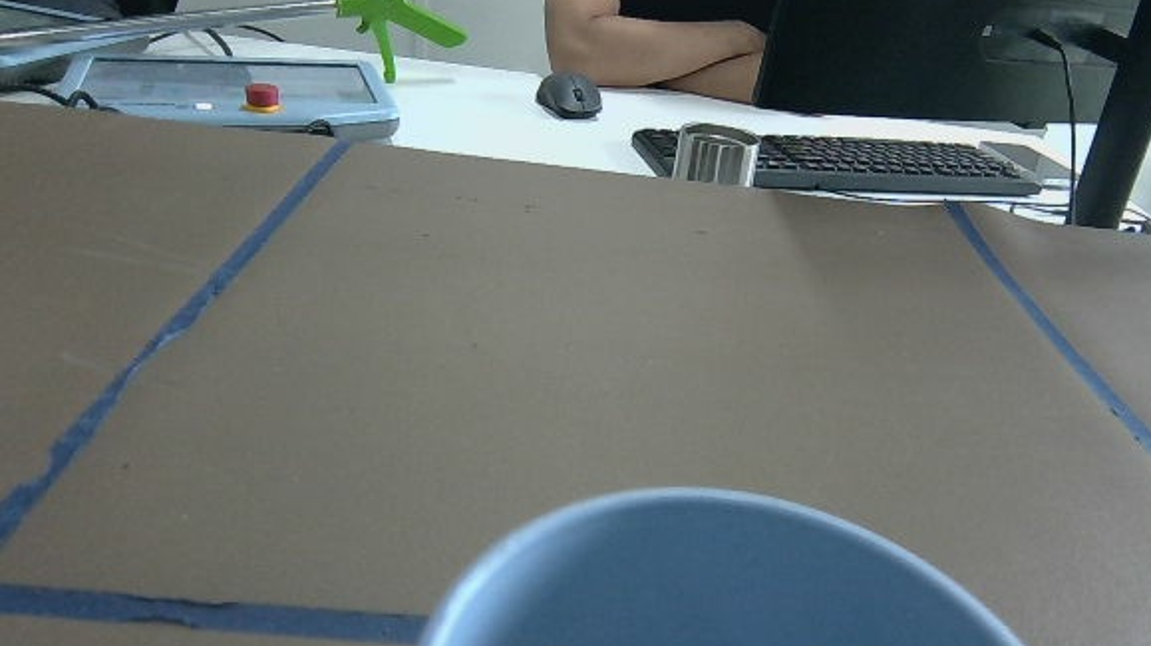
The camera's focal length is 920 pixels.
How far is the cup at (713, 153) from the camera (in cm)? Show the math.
True size ≈ 5.6 cm
Endpoints: (677, 149), (756, 158)
Apparent size = √((756 - 677)² + (158 - 149)²) = 80 px
Distance = focal length · true size / apparent size = 920 · 5.6 / 80 = 64.4 cm
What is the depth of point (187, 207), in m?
0.469
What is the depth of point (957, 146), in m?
1.120
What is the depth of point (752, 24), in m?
1.296
